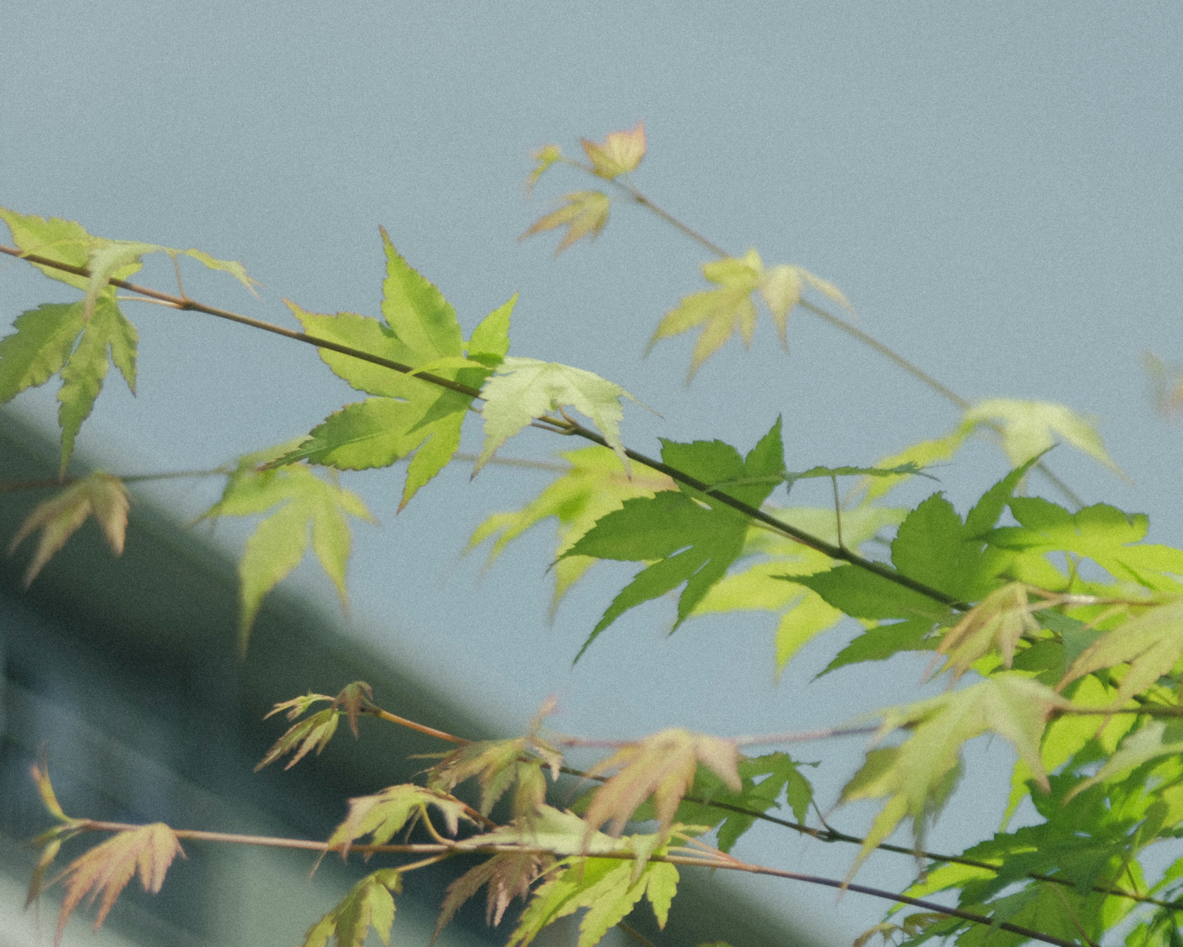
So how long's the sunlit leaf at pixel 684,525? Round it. Approx. 7 cm.
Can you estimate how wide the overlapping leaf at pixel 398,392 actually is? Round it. Approx. 5 cm.
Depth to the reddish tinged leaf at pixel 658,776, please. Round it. Approx. 34 cm.
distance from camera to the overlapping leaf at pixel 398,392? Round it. Approx. 39 cm.
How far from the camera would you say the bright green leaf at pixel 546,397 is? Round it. Approx. 36 cm.
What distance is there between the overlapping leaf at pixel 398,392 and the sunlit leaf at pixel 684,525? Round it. Approx. 8 cm.
